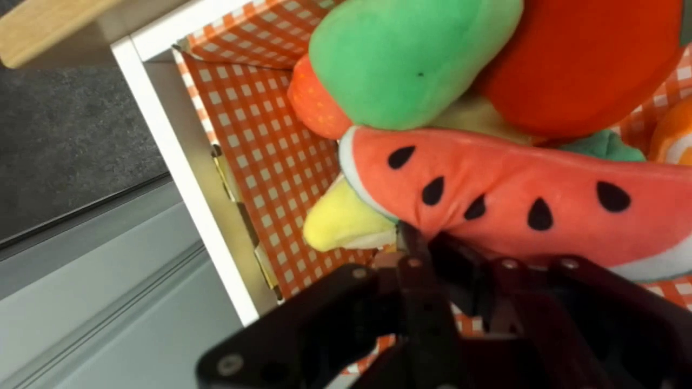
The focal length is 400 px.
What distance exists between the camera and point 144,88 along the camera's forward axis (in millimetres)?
192

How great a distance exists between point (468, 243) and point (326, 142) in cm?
13.3

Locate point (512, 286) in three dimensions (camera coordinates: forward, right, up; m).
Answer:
(0.109, 0.045, -0.025)

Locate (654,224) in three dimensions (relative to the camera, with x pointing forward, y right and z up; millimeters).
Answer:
(124, 96, -9)

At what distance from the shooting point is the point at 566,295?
0.11 metres

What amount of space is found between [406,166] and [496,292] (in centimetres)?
6.3

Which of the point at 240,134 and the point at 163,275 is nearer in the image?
the point at 240,134

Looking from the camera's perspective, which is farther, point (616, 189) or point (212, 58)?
point (212, 58)

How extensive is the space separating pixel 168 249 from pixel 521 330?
29.2 cm

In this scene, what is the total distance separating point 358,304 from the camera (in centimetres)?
11.5

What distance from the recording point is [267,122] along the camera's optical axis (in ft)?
0.69

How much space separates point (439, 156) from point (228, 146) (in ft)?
0.32

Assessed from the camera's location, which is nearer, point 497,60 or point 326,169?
point 497,60

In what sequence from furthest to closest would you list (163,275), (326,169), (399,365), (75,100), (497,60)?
(75,100) > (163,275) > (326,169) > (497,60) > (399,365)

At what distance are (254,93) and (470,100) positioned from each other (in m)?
0.11

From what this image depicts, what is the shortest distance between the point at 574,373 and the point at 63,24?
200 mm

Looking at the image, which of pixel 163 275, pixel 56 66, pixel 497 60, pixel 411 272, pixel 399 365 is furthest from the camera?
pixel 163 275

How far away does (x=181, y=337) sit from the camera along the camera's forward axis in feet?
1.02

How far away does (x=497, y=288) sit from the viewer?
108mm

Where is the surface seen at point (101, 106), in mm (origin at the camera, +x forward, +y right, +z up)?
(1294, -800, 291)

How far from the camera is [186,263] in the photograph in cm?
33.2

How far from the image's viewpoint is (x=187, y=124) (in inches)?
7.98

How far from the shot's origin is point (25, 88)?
135.1 cm
